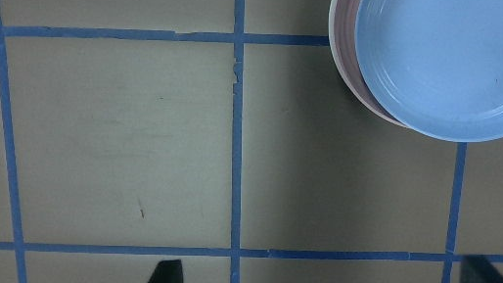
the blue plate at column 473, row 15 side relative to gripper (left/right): Right.
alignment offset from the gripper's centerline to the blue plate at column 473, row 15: 162 mm to the right and 110 mm up.
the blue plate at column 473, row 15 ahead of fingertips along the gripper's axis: 278 mm.
